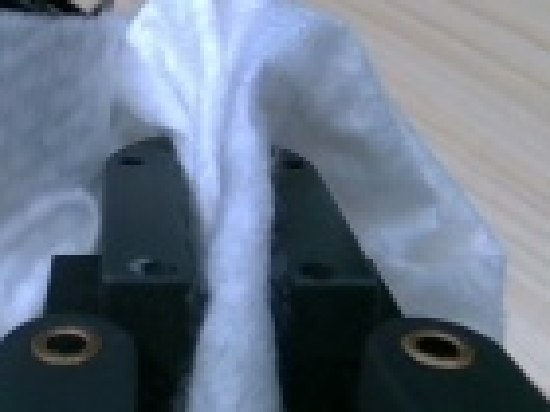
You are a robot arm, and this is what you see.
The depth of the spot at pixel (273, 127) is 10.3 cm.
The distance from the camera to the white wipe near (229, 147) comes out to 9.4 cm.
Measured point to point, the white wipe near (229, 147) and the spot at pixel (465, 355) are 3.4 cm apart.
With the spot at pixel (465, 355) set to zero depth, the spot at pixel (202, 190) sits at 2.1 cm.
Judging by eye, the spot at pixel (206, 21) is 10.3 cm from the camera.
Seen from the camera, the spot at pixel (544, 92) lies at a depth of 26.9 cm.
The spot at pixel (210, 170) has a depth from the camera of 9.4 cm.
